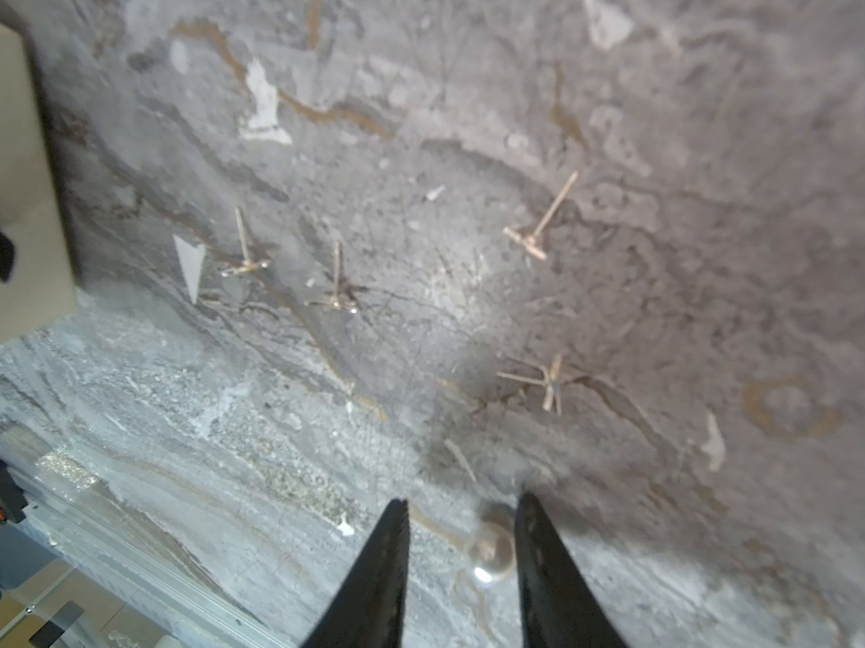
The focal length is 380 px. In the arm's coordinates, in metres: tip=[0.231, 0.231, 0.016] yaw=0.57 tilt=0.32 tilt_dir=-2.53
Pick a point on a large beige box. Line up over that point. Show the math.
Large beige box: at (22, 219)
Going straight down, the gripper lands at: (477, 496)
Offset right in the image ≈ -0.117 m
Offset up in the image ≈ 0.063 m
Image right, in the arm's axes = (cos(yaw), sin(yaw)) = (cos(0.57), sin(0.57)) = (0.842, 0.540)
Image up, in the arm's axes = (-sin(yaw), cos(yaw)) = (-0.540, 0.842)
Move = offset right × image right + offset up × image up = -0.117 × (0.842, 0.540) + 0.063 × (-0.540, 0.842) = (-0.133, -0.010) m
Target = tip + move = (0.231, 0.231) + (-0.133, -0.010) = (0.098, 0.221) m
Distance to move = √((-0.133)² + (-0.010)²) = 0.133 m
Already lined up (within 0.02 m)? 0.133 ≥ 0.02, so no
